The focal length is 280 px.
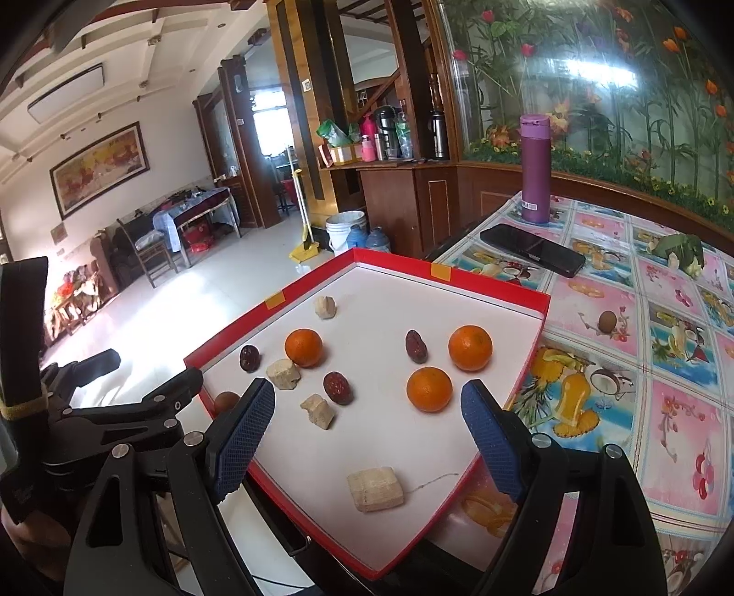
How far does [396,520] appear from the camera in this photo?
0.13 metres

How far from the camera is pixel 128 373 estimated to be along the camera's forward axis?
145.1 cm

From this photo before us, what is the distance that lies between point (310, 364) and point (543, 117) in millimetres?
563

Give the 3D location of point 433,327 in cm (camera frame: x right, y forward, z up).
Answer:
(6.4, 25.7, -1.9)

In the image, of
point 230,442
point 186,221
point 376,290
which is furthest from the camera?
point 186,221

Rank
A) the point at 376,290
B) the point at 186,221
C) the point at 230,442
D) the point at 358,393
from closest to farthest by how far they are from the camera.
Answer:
the point at 230,442, the point at 358,393, the point at 376,290, the point at 186,221

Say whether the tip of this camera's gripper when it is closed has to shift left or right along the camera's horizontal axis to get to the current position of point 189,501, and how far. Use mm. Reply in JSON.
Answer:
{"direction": "left", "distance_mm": 44}

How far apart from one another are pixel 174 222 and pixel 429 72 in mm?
2957

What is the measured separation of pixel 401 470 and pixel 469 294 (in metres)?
0.19

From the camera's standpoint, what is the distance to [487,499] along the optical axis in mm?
130

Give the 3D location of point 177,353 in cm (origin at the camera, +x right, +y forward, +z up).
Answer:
(-123.8, 155.5, -31.5)

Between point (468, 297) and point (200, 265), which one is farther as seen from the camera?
point (200, 265)

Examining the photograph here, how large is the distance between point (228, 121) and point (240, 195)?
1095 millimetres

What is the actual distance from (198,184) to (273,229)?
2.11 m

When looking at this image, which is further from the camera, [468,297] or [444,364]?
[468,297]

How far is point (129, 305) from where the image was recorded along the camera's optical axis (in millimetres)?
2440

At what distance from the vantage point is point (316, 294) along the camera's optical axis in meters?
0.34

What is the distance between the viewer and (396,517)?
0.13 metres

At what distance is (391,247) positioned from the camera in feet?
5.98

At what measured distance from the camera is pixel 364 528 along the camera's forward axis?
0.12m

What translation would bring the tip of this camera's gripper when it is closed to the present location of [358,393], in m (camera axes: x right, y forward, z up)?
(-0.006, 0.079, -0.030)

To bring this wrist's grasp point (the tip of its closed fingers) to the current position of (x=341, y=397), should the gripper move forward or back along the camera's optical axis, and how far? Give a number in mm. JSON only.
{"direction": "forward", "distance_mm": 65}

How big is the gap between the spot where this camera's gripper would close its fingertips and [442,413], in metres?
0.08

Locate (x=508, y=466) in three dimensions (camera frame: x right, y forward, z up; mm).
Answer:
(42, 65, -47)

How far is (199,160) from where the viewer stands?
3.79 meters

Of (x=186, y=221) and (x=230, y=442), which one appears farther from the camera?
(x=186, y=221)

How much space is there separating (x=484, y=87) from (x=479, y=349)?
1.52 m
